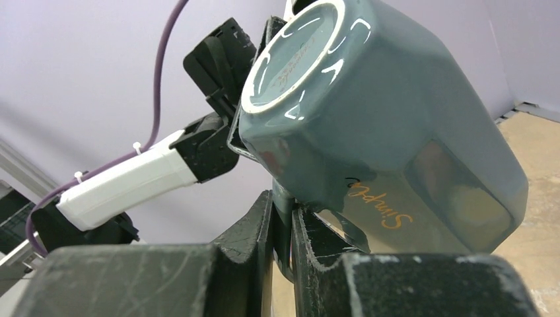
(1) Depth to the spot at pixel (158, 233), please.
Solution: roughly 77.3 centimeters
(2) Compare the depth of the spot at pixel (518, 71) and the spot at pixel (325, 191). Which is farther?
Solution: the spot at pixel (518, 71)
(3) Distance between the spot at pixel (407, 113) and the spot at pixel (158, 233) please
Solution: roughly 81.2 centimeters
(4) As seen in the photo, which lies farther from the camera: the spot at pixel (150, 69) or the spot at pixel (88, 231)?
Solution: the spot at pixel (150, 69)
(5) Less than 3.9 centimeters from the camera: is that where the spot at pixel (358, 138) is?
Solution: no
